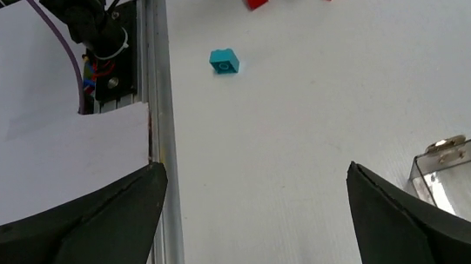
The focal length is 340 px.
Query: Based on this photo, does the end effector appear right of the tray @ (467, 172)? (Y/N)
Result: N
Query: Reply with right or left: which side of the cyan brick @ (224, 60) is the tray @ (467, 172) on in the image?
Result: right
